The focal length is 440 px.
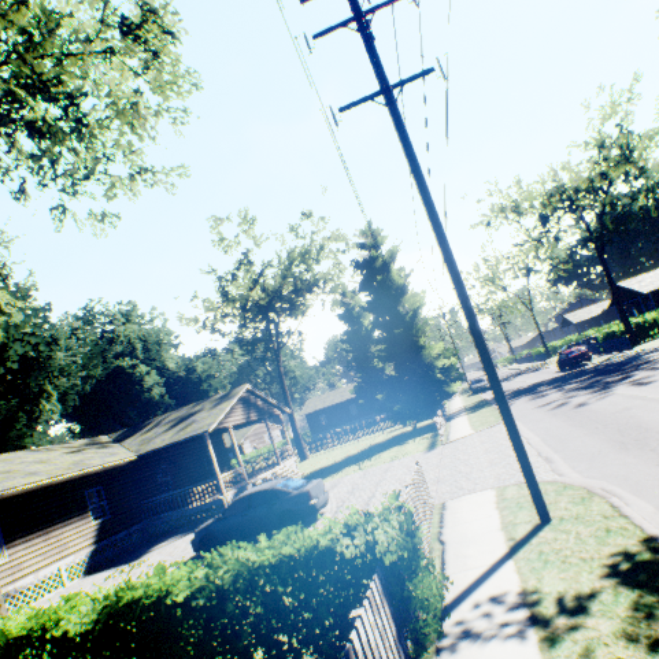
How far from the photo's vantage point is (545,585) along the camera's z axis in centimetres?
538

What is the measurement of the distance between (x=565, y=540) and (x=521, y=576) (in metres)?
1.14

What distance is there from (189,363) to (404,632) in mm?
56411

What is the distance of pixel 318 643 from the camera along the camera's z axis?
5197 mm

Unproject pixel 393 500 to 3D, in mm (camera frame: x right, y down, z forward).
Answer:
(940, 2480, 6085)

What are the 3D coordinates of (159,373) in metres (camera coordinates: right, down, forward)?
(-21.13, 5.78, 57.09)

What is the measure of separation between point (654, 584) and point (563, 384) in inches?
1033

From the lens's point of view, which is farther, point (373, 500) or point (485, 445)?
point (485, 445)

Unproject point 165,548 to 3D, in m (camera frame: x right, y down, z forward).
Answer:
(-7.16, 9.71, 19.31)

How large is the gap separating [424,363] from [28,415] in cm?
2828

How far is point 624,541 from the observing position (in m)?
5.73

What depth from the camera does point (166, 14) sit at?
14.3 meters

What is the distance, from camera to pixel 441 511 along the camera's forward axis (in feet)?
33.2

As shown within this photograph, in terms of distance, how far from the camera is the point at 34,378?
2976cm

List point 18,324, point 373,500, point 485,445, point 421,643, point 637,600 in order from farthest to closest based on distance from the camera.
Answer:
1. point 18,324
2. point 485,445
3. point 373,500
4. point 421,643
5. point 637,600

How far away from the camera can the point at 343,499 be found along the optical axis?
639 inches

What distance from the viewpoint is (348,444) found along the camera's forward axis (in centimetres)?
4009

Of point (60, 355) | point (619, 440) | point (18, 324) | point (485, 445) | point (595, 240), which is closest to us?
point (619, 440)

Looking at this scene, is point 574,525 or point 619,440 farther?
point 619,440

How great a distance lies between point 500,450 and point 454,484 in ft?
10.3

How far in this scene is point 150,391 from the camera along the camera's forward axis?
179 ft

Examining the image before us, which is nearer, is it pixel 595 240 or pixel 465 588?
pixel 465 588

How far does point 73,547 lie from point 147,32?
64.7 ft
